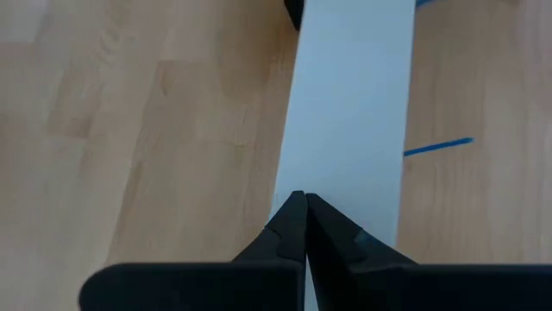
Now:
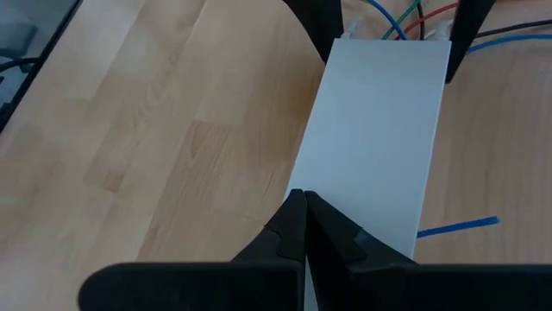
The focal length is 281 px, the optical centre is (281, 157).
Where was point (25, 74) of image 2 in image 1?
out of view
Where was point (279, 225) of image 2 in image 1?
on the gripper
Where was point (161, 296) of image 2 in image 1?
on the gripper
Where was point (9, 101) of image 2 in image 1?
out of view
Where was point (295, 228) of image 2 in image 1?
on the gripper
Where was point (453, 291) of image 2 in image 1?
on the gripper
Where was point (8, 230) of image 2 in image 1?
out of view
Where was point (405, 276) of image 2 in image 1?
on the gripper
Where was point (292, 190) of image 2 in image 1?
on the gripper
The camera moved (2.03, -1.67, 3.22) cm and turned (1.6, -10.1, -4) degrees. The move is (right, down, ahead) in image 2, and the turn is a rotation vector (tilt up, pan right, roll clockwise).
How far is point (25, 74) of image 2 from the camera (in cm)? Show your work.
In image 1: out of view, so can't triangulate
Depth ≈ 28.2 cm
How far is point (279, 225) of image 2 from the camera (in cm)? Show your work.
In image 1: it moves with the camera, so can't triangulate
Depth ≈ 7.6 cm
